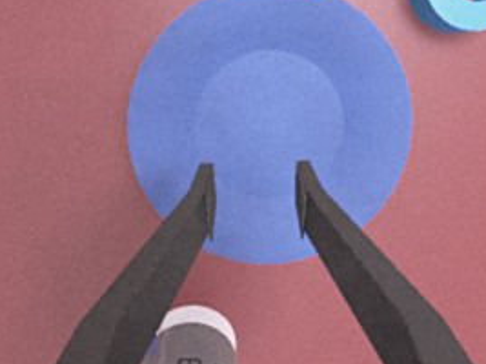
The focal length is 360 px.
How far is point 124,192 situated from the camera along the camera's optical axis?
0.731ft

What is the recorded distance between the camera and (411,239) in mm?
247

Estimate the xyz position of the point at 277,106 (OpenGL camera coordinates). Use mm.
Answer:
(21, 46, -208)

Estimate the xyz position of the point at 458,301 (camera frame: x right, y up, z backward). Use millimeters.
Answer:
(149, -79, -264)

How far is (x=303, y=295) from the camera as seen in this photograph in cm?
25.4

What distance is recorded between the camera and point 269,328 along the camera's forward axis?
260 mm

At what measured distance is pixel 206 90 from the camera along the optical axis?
202 mm

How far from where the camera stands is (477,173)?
0.771 ft

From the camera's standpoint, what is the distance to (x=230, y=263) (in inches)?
9.56

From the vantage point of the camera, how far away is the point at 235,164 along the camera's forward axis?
21.8 cm

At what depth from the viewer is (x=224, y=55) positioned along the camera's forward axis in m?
0.194
